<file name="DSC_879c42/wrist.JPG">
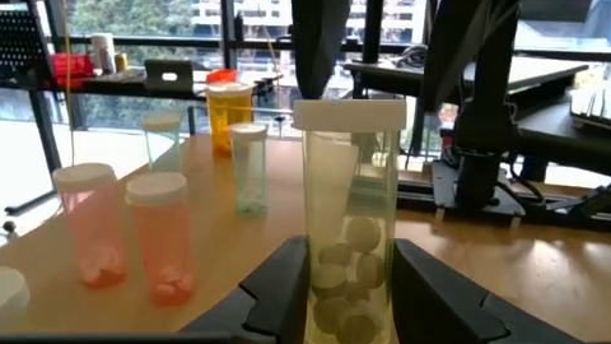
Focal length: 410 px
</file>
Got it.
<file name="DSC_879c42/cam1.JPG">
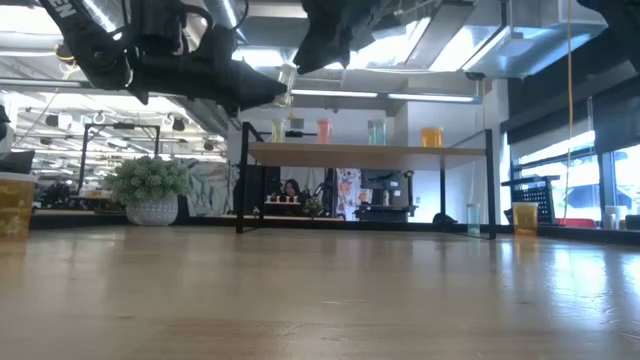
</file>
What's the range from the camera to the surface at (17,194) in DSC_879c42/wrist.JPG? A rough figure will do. 9 ft
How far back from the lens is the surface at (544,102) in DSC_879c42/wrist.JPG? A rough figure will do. 3 ft
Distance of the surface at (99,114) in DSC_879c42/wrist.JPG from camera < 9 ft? no
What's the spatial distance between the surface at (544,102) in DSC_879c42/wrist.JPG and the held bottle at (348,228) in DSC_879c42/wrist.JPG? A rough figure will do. 4 ft
